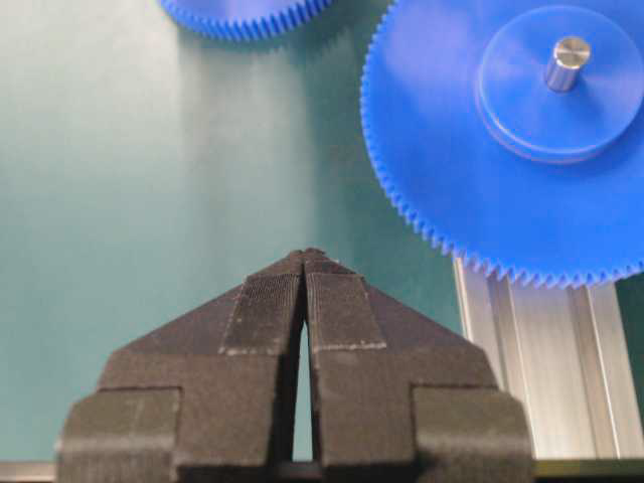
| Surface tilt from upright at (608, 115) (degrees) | 88 deg |
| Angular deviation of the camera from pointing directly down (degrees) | 16 deg |
